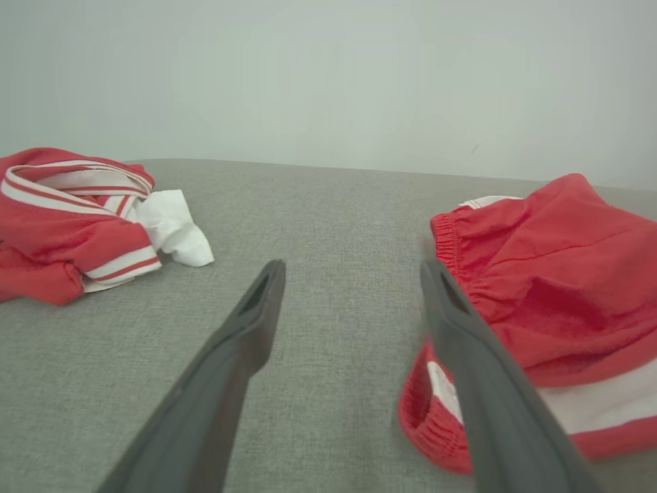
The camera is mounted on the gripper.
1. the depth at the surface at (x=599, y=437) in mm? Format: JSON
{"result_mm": 153}
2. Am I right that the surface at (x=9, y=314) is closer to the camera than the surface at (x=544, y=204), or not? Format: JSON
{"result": true}
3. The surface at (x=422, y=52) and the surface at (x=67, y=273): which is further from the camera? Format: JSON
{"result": "surface at (x=422, y=52)"}
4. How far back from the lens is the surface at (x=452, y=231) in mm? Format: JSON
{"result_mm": 256}
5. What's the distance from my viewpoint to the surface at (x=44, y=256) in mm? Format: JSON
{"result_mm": 232}
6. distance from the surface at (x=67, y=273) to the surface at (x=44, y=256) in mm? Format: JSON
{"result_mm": 23}
